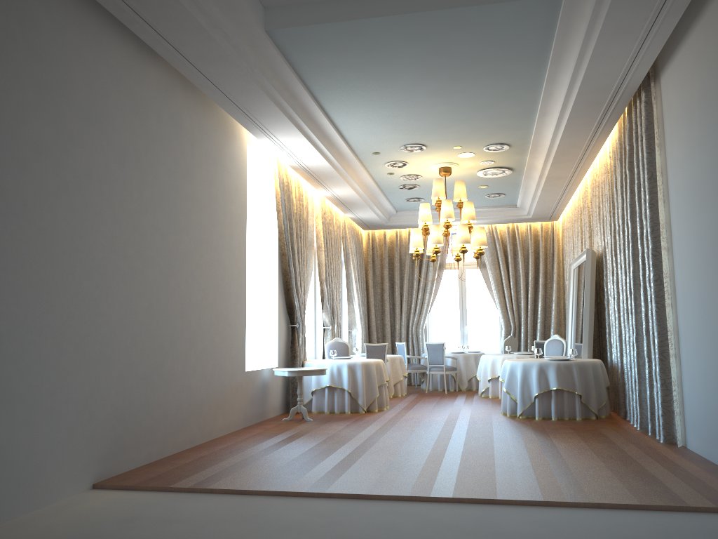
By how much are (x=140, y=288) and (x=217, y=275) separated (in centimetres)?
180

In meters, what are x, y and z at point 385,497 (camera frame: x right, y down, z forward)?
(0.21, 1.76, 4.80)

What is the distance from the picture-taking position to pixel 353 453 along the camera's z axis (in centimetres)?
654

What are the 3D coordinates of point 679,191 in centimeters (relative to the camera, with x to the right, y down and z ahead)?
(338, -82, 655)

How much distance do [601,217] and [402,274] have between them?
22.6 ft

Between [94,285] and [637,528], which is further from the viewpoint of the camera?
[94,285]

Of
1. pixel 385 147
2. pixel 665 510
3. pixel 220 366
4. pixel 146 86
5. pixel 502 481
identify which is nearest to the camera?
pixel 665 510

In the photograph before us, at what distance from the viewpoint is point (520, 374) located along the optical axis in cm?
930

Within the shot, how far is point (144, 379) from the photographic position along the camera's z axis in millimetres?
6147

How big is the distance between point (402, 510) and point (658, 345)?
4115mm

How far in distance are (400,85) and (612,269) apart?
450cm

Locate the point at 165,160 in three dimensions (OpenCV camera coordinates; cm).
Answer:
(-209, -118, 673)

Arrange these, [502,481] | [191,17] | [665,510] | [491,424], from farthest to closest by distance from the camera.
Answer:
[491,424], [191,17], [502,481], [665,510]

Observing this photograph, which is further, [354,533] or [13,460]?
[13,460]

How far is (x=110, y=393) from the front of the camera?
18.3 feet

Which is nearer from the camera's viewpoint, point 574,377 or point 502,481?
point 502,481

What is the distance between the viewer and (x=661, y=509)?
14.4ft

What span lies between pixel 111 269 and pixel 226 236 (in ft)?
8.63

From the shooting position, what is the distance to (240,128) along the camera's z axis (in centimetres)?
885

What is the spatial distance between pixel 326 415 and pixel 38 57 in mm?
6732

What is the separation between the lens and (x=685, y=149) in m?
6.32

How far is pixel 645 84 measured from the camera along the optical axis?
739cm

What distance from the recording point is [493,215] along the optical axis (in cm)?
1516
